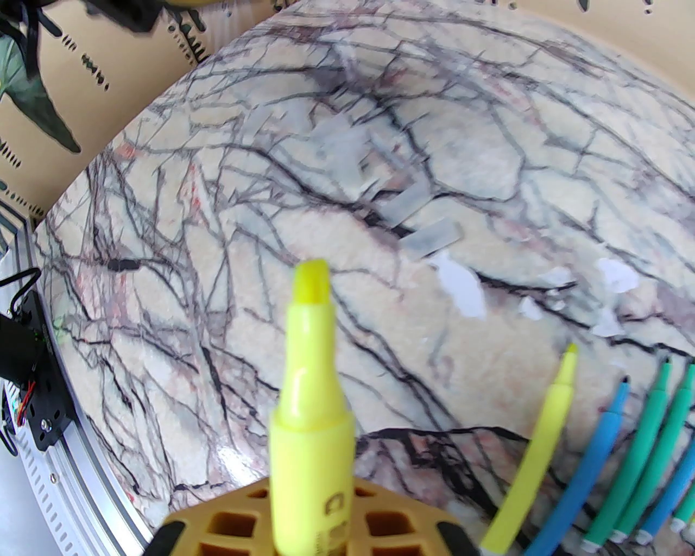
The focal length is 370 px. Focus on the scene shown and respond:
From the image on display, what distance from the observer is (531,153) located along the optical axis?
0.227m

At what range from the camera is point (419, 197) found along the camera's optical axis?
0.783 ft

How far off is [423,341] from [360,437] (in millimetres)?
63

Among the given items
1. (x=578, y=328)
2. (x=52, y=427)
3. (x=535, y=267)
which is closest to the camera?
(x=578, y=328)

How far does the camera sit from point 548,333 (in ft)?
0.565

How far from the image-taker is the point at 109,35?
1.315 feet

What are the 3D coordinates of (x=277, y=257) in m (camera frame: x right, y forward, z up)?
(-0.024, 0.252, 0.016)

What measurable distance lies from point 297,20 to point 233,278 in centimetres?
44.9

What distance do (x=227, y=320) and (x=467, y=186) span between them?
18.9 centimetres

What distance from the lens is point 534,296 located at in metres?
0.184

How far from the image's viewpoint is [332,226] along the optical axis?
25.0cm

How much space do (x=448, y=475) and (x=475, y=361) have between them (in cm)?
6.4

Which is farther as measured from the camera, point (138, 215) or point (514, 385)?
point (138, 215)

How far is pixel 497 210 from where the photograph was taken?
21.6cm

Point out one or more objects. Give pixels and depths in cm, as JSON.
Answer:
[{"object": "yellow pen", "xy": [309, 380], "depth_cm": 5.5}]

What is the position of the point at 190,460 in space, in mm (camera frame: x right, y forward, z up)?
(-78, 202, -114)

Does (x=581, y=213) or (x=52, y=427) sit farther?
(x=52, y=427)

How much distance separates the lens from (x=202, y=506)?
0.065m
